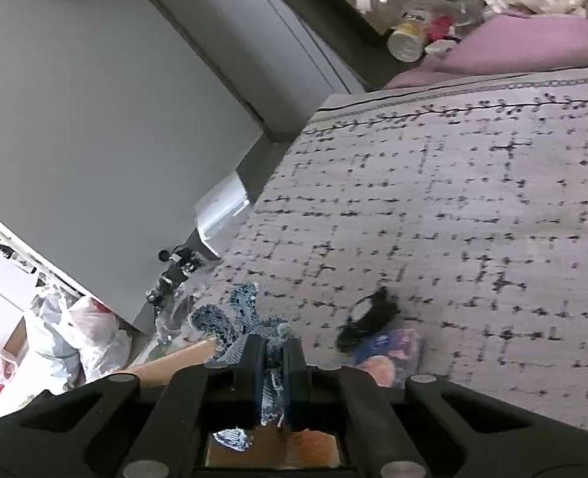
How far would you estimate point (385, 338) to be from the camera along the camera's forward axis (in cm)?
34.1

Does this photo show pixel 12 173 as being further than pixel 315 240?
Yes

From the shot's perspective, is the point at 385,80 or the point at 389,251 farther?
the point at 385,80

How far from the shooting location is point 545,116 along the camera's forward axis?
383mm

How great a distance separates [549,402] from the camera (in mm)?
236

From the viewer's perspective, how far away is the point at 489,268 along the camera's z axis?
1.102 feet

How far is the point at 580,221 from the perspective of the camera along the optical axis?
30.3 centimetres

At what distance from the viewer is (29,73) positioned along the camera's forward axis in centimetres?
109.3

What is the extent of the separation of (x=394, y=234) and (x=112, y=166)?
116.0 cm

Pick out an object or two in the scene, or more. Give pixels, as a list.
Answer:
- blue patterned cloth (234, 318)

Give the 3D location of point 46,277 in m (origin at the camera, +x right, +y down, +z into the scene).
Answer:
(-1.001, 0.154, 1.566)

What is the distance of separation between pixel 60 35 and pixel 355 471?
1479 mm

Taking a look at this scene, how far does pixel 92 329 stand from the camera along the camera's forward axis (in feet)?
4.33

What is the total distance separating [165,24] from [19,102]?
0.60 m

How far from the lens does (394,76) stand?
0.63 meters

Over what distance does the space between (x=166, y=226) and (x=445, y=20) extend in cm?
114.2

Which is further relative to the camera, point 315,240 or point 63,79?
point 63,79

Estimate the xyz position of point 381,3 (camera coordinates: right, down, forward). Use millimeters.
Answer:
(146, -381, 628)
